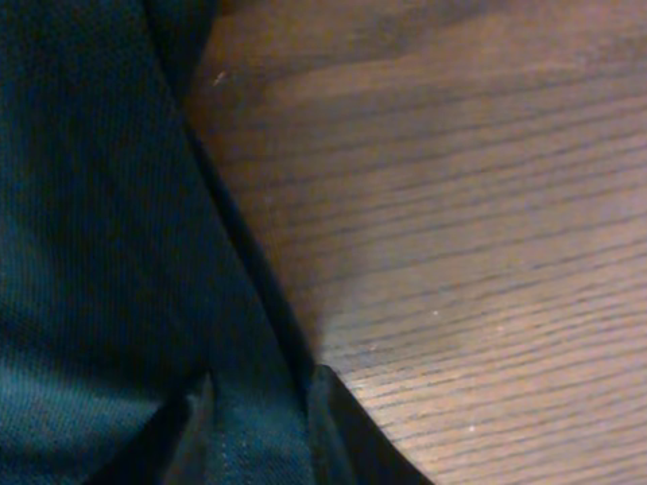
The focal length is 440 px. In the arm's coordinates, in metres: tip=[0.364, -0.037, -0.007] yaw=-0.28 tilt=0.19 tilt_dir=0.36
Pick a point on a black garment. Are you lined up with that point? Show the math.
Black garment: at (72, 350)
Going straight down, the gripper lands at: (259, 398)
Offset right in the picture: about -0.038 m
Offset up in the picture: about 0.014 m
Picture right, in the arm's axes = (cos(yaw), sin(yaw)) = (cos(-0.28), sin(-0.28)) = (0.961, -0.276)
Picture up, in the arm's axes = (-sin(yaw), cos(yaw)) = (0.276, 0.961)
Move = offset right * picture right + offset up * picture up = -0.038 * (0.961, -0.276) + 0.014 * (0.276, 0.961) = (-0.033, 0.024) m
New position = tip + move = (0.364, -0.037) + (-0.033, 0.024) = (0.331, -0.013) m
Distance to move = sqrt((-0.033)^2 + 0.024^2) = 0.041 m
Lined up (within 0.02 m)? 0.041 >= 0.02, so no
